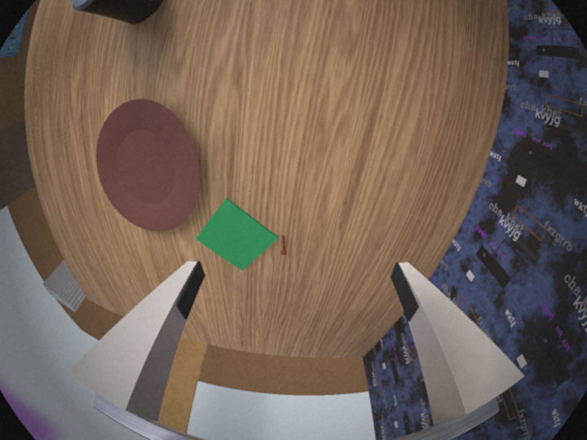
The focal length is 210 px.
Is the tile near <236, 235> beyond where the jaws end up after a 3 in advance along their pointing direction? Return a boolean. true
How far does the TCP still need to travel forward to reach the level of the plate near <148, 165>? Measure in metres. The plate near <148, 165>: 0.179 m.
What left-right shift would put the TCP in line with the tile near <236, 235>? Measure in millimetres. My estimate is 90 mm to the left.
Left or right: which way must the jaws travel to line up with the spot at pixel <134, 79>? I'm going with left.
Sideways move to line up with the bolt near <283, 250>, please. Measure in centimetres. Something like 2.1 cm to the left.
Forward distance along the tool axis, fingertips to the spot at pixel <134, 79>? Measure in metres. About 0.185 m, forward only.
